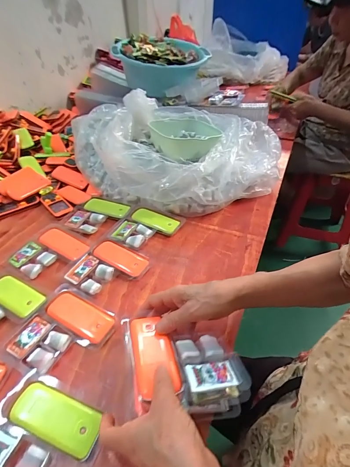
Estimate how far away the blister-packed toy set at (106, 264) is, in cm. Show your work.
Edges: (68, 282), (139, 254)
Actual span across the view ≈ 13.7 cm
Span in the image = √((139 − 68)² + (282 − 254)²) = 76 px
Focal length ≈ 270 px
Distance from the camera = focal length × actual span / span in the image = 270 × 13.7 / 76 = 48.7 cm
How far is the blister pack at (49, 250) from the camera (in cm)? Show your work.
Edges: (21, 272), (75, 234)
Actual span across the view ≈ 12.6 cm
Span in the image = √((75 − 21)² + (272 − 234)²) = 66 px
Distance from the camera = focal length × actual span / span in the image = 270 × 12.6 / 66 = 51.5 cm
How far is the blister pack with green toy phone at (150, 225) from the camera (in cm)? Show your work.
Edges: (108, 238), (184, 219)
Actual span across the view ≈ 16.4 cm
Span in the image = √((184 − 108)² + (238 − 219)²) = 78 px
Distance from the camera = focal length × actual span / span in the image = 270 × 16.4 / 78 = 56.8 cm
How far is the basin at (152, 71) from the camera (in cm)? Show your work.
Edges: (111, 51), (210, 57)
Actual span across the view ≈ 34.5 cm
Span in the image = √((210 − 111)² + (57 − 51)²) = 99 px
Distance from the camera = focal length × actual span / span in the image = 270 × 34.5 / 99 = 94.1 cm
